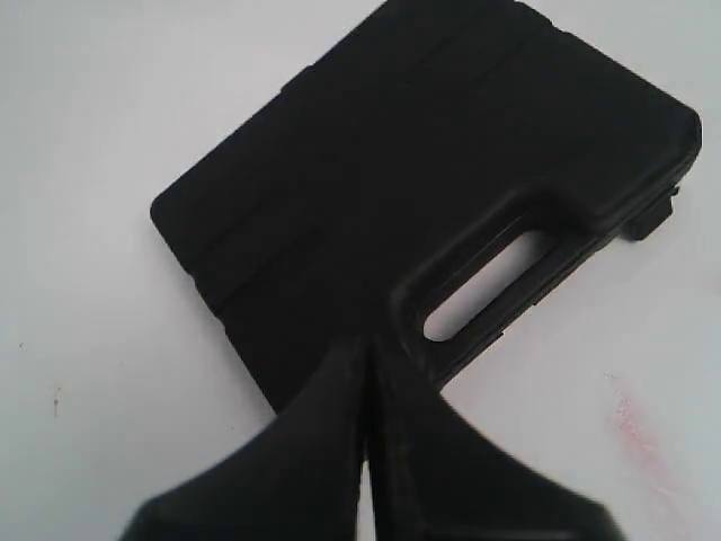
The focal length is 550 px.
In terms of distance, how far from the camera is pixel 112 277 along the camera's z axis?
42.0cm

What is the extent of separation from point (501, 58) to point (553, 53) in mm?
28

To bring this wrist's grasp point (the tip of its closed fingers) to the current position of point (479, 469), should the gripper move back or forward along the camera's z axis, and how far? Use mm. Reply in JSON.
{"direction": "back", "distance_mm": 54}

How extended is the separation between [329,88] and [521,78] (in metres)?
0.116

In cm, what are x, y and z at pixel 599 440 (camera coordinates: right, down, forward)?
(12.5, 10.0, 29.1)

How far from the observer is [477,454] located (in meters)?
0.071

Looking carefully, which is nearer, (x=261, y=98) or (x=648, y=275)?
(x=648, y=275)

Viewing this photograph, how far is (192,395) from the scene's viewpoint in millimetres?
369

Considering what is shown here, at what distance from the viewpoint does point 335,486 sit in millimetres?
61

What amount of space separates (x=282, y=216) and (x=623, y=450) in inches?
8.76

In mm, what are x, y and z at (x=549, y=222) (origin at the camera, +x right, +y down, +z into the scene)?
(101, -13, 298)

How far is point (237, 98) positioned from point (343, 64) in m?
0.124

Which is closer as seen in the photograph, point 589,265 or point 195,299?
point 589,265

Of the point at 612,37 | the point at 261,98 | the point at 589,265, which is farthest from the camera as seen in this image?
the point at 261,98

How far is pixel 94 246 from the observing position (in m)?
0.435

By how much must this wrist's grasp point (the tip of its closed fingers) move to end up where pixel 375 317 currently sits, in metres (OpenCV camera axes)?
(0.007, 0.003, 0.174)

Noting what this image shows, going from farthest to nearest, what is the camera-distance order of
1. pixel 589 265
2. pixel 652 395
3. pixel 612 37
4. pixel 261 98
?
1. pixel 261 98
2. pixel 612 37
3. pixel 589 265
4. pixel 652 395

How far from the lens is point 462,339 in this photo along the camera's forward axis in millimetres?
291

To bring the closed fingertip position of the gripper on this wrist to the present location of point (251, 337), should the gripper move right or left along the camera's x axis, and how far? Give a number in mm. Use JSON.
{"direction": "left", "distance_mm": 62}

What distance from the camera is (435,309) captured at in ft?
1.079

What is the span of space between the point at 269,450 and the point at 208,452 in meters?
0.311

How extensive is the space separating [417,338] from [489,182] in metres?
0.092

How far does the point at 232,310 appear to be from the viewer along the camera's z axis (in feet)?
1.048

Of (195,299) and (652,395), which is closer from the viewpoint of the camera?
(652,395)

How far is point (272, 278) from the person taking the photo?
318mm

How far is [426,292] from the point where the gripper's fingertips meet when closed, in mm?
186

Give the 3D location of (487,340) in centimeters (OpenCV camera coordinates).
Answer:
(6.7, 4.9, 29.2)
